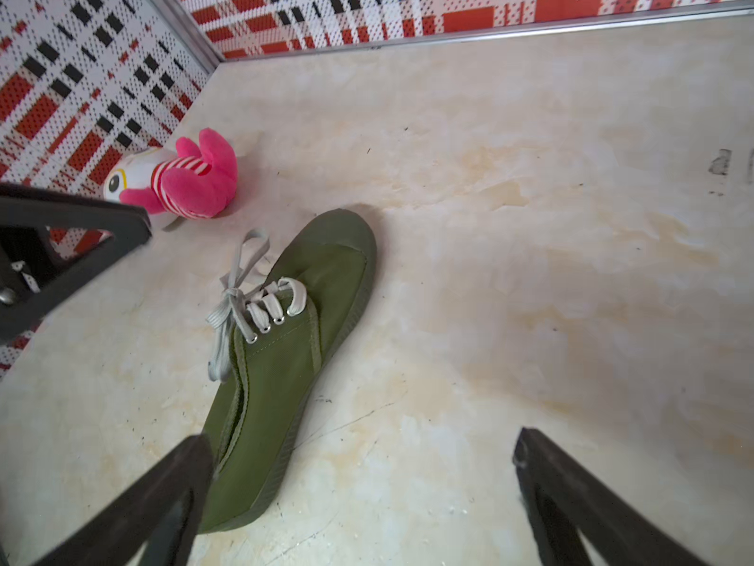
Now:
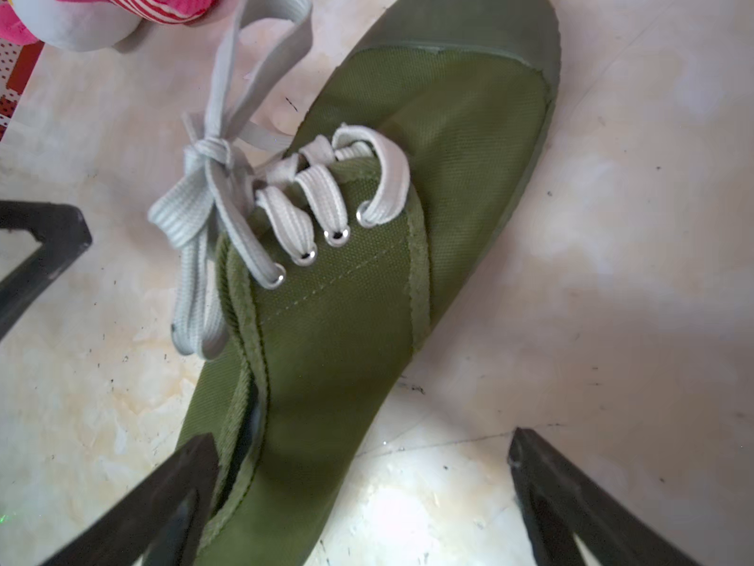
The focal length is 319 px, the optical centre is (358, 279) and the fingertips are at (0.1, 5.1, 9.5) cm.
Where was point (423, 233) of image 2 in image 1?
[316, 317]
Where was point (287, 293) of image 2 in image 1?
[258, 345]
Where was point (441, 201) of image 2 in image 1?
[323, 304]
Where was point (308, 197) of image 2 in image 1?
[266, 305]
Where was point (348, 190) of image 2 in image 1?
[283, 302]
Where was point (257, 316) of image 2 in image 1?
[245, 355]
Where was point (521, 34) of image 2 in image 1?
[354, 237]
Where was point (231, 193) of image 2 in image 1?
[237, 306]
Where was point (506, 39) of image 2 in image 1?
[349, 239]
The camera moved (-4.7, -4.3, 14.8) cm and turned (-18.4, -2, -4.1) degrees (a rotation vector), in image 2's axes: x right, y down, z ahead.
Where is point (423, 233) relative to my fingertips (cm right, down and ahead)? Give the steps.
In image 1: (316, 317)
Lens distortion: small
Corrected for the turn = (316, 317) rotated by (18.4, 2, 4.1) degrees = (328, 211)
Shift in x = 328 − 423 = -95 px
Pixels from centre = 328 − 358 = -30 px
Depth = (focal length × move right − pixels from centre × move ahead) ÷ shift = (319 × (-4.7) − (-30) × 14.8) ÷ (-95) = (-1499.3 − (-444)) ÷ (-95) = -1055.3 ÷ (-95) = 11.1 cm
Right of the camera = (x − centre x) × depth ÷ focal length = (423 − 358) × 11.1 ÷ 319 = 2.3 cm
Down from the camera = (y − centre y) × depth ÷ focal length = (233 − 279) × 11.1 ÷ 319 = -1.6 cm
From the fingertips = (right, down, depth) − fingertips = (2.3, -1.6, 11.1) − (0.1, 5.1, 9.5) = (2.2, -6.7, 1.6) cm
Between the fingers? no
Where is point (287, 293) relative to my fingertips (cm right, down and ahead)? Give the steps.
In image 1: (258, 345)
Lens distortion: small, but non-square pixels can throw off triangulation
Depth by eye ≈ 10.2 cm
Right of the camera = (x − centre x) × depth ÷ focal length = (287 − 358) × 10.2 ÷ 319 = -2.3 cm
Down from the camera = (y − centre y) × depth ÷ focal length = (293 − 279) × 10.2 ÷ 319 = 0.4 cm
From the fingertips = (right, down, depth) − fingertips = (-2.3, 0.4, 10.2) − (0.1, 5.1, 9.5) = (-2.4, -4.7, 0.7) cm
Between the fingers? no
